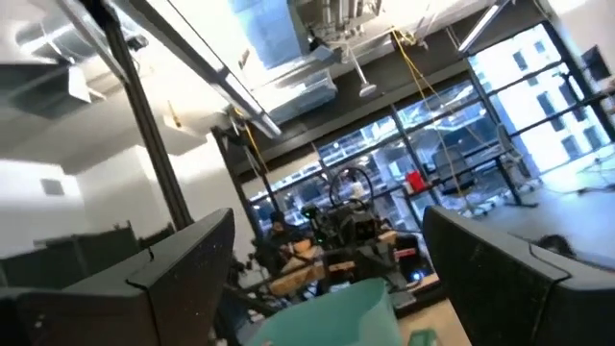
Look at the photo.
For my depth test, please say which of the point at 43,67 and the point at 467,97 is the farther object. Answer: point at 467,97
For my depth test, please say which of the point at 469,70 and the point at 202,154 is the farther object. Answer: point at 469,70
For my depth test, please say which of the point at 282,78 and the point at 507,268 is the farther object. Answer: point at 282,78
Depth to the point at 190,43, please. (Unit: cm) Number only. Answer: 236
Compute the norm of the vector from the point at 202,154 to the point at 190,43. (Unit: cm) Number only. Answer: 177
